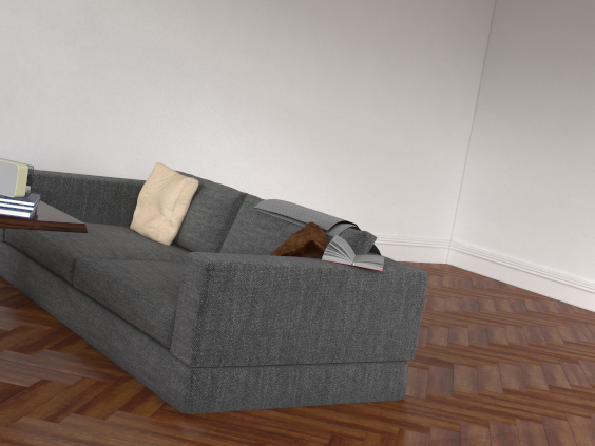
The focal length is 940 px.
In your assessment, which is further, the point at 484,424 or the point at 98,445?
the point at 484,424

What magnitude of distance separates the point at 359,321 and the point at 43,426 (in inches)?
59.2

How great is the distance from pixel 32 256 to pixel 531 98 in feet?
17.3

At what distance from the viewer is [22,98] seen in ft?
22.2

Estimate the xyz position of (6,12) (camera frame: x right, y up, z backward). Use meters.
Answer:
(-2.04, 1.48, -6.59)

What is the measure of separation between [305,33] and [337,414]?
15.2 feet

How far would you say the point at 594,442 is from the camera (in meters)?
4.38

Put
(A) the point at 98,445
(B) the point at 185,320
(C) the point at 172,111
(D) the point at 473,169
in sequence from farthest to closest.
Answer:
1. (D) the point at 473,169
2. (C) the point at 172,111
3. (B) the point at 185,320
4. (A) the point at 98,445

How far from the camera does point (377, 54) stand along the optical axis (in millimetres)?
8535

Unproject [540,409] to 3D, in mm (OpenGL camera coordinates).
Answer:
(1244, -955, -4776)

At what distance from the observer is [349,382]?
4326 millimetres

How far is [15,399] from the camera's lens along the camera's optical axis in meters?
3.69

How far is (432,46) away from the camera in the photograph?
8.89m

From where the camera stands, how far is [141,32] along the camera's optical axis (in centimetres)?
719

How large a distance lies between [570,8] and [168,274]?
5445 mm

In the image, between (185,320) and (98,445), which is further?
(185,320)

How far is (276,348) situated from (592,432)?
5.45 feet

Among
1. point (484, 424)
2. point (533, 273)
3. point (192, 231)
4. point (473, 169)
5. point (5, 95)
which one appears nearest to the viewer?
point (484, 424)

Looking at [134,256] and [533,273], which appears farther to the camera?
[533,273]

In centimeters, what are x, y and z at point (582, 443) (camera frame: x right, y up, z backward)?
(132, -102, -433)

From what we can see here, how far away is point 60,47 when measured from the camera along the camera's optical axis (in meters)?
6.86

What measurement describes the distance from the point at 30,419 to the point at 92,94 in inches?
157

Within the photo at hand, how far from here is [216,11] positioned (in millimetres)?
7524
